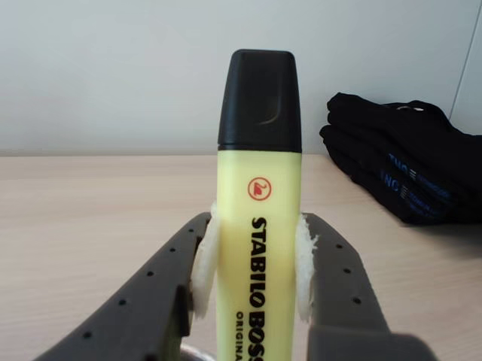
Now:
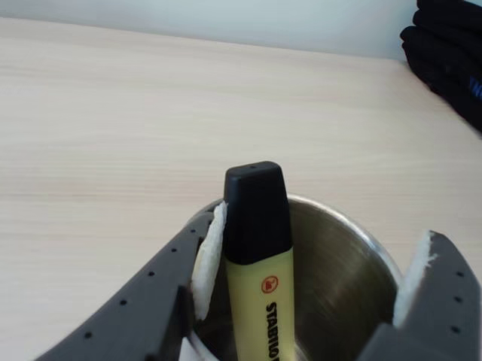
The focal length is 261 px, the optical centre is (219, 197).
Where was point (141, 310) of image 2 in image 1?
on the gripper
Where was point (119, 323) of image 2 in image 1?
on the gripper
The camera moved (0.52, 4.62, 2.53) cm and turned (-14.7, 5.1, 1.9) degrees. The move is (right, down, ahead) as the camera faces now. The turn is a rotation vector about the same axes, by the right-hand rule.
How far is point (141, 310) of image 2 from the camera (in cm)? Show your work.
In image 1: it moves with the camera, so can't triangulate
Depth by eye ≈ 6.8 cm
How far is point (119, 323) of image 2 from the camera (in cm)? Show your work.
In image 1: it moves with the camera, so can't triangulate
Depth by eye ≈ 6.4 cm
